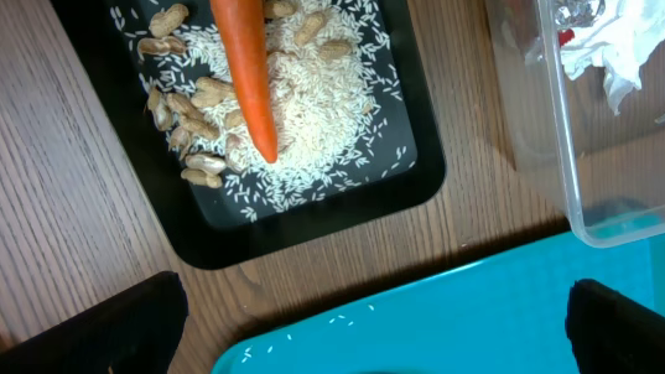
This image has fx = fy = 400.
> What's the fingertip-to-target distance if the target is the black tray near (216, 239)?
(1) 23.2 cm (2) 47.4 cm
1
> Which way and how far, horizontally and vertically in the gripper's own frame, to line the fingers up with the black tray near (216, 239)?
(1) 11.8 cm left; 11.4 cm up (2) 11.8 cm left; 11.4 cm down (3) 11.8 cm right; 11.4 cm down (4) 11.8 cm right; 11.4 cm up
2
